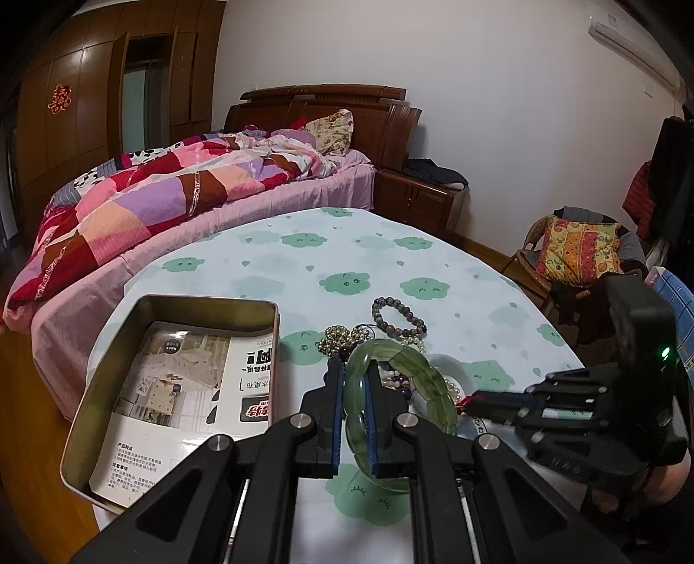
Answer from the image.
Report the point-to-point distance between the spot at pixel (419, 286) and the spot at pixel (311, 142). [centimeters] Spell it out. one hundred fifty-five centimetres
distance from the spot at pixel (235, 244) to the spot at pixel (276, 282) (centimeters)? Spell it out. twelve centimetres
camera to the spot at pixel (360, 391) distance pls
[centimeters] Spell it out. ten centimetres
